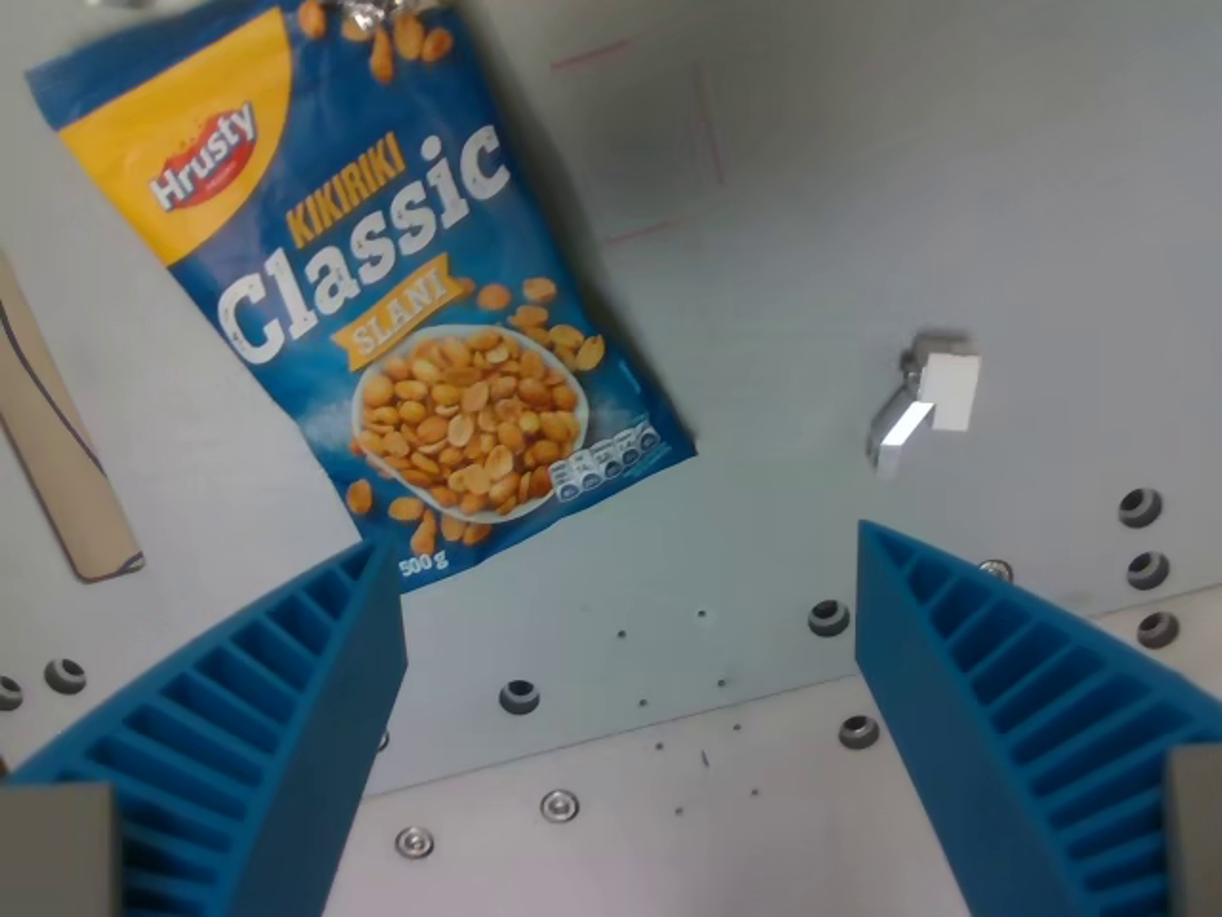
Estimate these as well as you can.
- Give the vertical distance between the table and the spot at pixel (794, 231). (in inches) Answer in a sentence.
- It's 0.0 inches up.
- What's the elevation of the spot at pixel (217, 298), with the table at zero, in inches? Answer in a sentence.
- It's 1.2 inches up.
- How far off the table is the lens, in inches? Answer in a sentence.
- The camera is at 17.4 inches.
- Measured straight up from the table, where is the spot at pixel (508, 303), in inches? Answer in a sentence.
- It's 1.6 inches up.
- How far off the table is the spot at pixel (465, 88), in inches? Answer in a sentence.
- It's 1.4 inches up.
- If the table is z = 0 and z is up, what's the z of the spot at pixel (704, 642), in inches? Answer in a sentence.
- It's 0.0 inches up.
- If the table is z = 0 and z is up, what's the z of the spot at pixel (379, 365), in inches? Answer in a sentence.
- It's 1.3 inches up.
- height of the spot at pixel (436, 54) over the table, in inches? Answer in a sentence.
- It's 1.4 inches up.
